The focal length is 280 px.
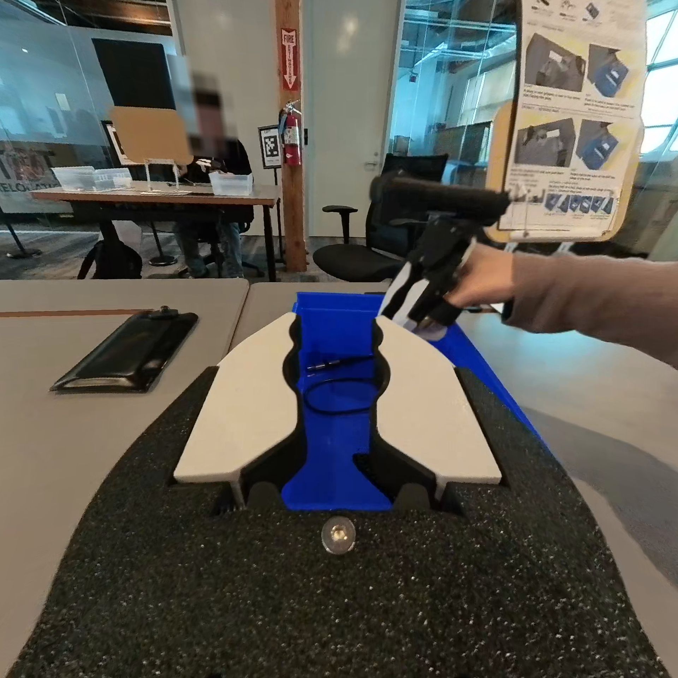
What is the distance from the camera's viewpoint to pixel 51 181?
3385mm

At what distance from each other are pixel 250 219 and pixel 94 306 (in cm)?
130.1

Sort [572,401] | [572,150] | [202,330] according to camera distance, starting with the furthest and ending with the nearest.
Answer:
[572,150]
[202,330]
[572,401]

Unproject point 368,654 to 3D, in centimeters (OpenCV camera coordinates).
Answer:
(0.4, 4.1, 3.7)

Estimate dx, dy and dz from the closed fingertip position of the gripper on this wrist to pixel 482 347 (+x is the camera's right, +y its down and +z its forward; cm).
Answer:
(25.6, 2.5, 36.3)

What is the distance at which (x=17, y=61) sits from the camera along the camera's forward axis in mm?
2721

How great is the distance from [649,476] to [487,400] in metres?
0.393

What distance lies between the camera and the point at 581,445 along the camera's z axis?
33.6cm

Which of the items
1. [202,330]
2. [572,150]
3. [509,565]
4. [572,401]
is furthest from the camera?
[572,150]

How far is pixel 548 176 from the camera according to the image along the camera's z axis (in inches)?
21.04

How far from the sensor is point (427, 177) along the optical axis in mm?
1583

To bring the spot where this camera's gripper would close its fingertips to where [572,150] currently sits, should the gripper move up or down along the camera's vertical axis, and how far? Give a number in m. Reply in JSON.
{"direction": "up", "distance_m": 0.341}

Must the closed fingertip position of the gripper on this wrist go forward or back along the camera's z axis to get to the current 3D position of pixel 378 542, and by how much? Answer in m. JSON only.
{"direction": "back", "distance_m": 0.095}

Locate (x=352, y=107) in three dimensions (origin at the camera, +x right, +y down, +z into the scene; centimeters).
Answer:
(15.7, -260.0, 320.0)

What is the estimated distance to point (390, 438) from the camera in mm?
69

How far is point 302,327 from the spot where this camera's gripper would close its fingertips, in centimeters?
30.0

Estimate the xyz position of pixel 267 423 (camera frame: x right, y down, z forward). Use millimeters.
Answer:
(-18, 22, 73)

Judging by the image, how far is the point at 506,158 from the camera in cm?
51.0

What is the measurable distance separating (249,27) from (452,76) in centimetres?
227.2

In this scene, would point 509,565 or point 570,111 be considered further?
point 570,111

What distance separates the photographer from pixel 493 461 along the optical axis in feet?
0.211

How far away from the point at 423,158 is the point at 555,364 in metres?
1.524

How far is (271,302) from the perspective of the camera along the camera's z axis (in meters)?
0.619

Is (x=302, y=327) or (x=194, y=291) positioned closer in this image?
(x=302, y=327)

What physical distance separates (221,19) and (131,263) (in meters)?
2.573

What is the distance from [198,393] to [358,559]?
6.0cm

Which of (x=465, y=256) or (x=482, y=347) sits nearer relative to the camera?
(x=465, y=256)
